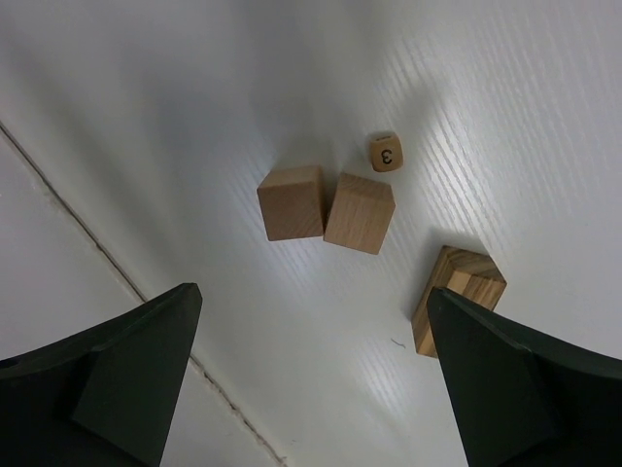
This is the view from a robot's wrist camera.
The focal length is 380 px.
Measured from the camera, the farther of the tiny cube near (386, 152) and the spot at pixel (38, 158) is the spot at pixel (38, 158).
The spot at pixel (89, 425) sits 77 mm from the camera.
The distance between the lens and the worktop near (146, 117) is 208 mm.
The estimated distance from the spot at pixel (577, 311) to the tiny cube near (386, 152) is 159 mm.
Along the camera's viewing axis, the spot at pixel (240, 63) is 191 mm out.
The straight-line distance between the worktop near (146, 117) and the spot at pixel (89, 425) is 174 mm.
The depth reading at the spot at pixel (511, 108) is 187 mm.
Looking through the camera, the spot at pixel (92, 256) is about 248 mm away.
